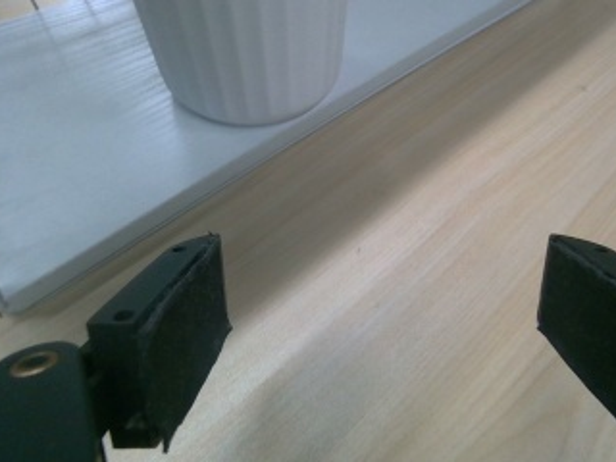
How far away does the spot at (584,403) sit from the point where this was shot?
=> 13 cm
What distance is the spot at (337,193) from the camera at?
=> 18 cm
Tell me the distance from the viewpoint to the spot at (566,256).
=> 8 cm
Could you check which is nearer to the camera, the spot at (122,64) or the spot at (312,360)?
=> The spot at (312,360)
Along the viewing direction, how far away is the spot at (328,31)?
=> 16 cm
